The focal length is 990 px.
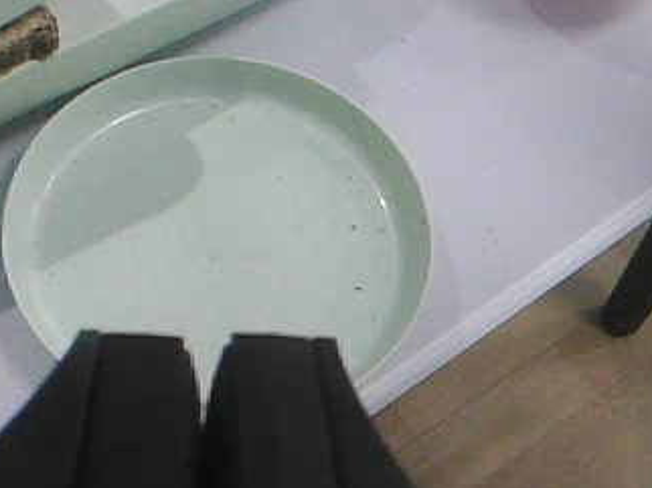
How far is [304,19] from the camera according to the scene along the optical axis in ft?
1.710

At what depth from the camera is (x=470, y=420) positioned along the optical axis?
127.2 cm

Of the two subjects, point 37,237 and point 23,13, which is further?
point 37,237

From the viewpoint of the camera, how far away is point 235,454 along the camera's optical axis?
0.091 meters

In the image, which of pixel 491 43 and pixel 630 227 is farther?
pixel 491 43

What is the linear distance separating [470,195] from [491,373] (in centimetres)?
86.2

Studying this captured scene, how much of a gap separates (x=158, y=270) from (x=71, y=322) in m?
0.044

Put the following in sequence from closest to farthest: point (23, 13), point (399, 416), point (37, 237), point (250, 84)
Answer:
point (23, 13), point (37, 237), point (250, 84), point (399, 416)

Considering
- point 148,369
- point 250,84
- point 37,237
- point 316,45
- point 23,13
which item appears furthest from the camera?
point 316,45

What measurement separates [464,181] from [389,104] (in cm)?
5.5

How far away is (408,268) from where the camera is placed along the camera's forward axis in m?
0.442

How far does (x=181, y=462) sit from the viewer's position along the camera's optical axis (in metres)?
0.091

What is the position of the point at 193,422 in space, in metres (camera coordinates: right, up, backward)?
(-0.013, -0.017, -0.098)

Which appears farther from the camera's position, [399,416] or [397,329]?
[399,416]

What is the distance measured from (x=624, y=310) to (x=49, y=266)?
1018mm

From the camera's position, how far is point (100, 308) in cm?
41.3

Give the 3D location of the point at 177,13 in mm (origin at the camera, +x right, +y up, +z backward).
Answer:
(-68, 106, -447)

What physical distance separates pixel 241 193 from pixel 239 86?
0.058 metres

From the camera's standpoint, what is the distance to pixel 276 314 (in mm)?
426

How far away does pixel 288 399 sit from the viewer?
10.1 cm

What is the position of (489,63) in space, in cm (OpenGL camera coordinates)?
(8.4, 9.4, -52.3)

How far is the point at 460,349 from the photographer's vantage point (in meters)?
0.439

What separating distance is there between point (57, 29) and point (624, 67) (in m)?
0.297
